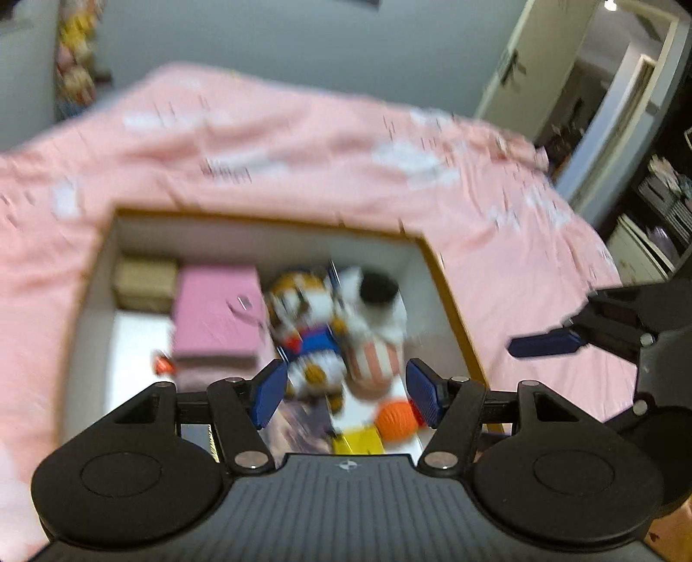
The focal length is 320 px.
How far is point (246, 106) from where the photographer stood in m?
0.551

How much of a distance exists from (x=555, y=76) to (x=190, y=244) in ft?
8.303

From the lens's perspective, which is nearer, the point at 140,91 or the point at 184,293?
the point at 184,293

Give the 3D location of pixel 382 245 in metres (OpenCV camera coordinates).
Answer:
(0.032, -0.046, 0.326)

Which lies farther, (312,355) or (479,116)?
(479,116)

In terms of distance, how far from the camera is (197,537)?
37mm

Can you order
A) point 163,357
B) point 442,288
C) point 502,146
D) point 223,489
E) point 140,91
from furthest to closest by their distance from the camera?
point 502,146
point 140,91
point 442,288
point 163,357
point 223,489

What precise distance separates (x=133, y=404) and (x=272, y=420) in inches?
7.37

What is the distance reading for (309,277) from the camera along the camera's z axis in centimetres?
30.6

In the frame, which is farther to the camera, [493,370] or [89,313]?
[493,370]

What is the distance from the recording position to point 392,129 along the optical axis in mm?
692

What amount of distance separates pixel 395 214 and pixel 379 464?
474 millimetres

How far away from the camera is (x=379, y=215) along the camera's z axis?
48.3 centimetres

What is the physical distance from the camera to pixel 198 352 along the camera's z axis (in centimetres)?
22.2

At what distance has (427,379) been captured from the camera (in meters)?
0.114

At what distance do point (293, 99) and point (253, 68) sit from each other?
50.86 inches

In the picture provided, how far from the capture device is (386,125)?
68.8cm

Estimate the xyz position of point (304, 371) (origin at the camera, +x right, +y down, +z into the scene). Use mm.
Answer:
(-38, 66, 256)

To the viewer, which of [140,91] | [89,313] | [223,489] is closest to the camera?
[223,489]

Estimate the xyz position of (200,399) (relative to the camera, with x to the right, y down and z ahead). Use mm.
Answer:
(-47, 34, 88)

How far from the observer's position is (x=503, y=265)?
1.359 feet

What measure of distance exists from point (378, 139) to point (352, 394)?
1.711 ft

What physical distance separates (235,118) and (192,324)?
0.449m
